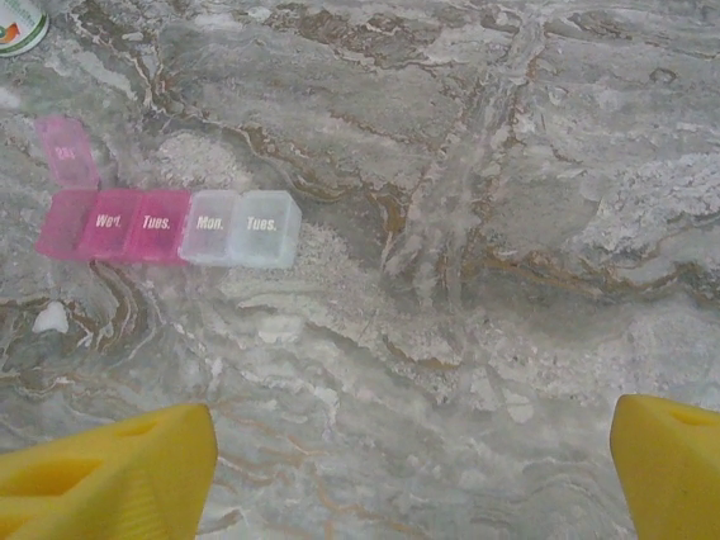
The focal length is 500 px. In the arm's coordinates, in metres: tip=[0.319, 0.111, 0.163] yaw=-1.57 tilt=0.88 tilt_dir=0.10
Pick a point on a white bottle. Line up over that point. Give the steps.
White bottle: at (23, 23)
Where the gripper would land: (452, 447)
Offset right in the picture ≈ -0.284 m
Offset up in the picture ≈ 0.278 m
Picture right, in the arm's axes = (cos(yaw), sin(yaw)) = (cos(-1.57), sin(-1.57)) = (0.001, -1.000)
Picture up, in the arm's axes = (-sin(yaw), cos(yaw)) = (1.000, 0.001)
Move = offset right * picture right + offset up * picture up = -0.284 * (0.001, -1.000) + 0.278 * (1.000, 0.001) = (0.278, 0.284) m
Target = tip + move = (0.319, 0.111) + (0.278, 0.284) = (0.597, 0.395) m
Distance to move = sqrt(0.278^2 + 0.284^2) = 0.397 m
Lined up before the move (within 0.02 m)? 0.397 >= 0.02, so no
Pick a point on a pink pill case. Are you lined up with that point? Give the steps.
Pink pill case: at (117, 226)
Where the gripper would land: (452, 447)
Offset right in the picture ≈ -0.173 m
Offset up in the picture ≈ 0.112 m
Picture right, in the arm's axes = (cos(yaw), sin(yaw)) = (cos(-1.57), sin(-1.57)) = (0.001, -1.000)
Picture up, in the arm's axes = (-sin(yaw), cos(yaw)) = (1.000, 0.001)
Move = offset right * picture right + offset up * picture up = -0.173 * (0.001, -1.000) + 0.112 * (1.000, 0.001) = (0.112, 0.173) m
Target = tip + move = (0.319, 0.111) + (0.112, 0.173) = (0.431, 0.284) m
Distance to move = sqrt(0.112^2 + 0.173^2) = 0.206 m
Lined up (within 0.02 m)? 0.206 >= 0.02, so no
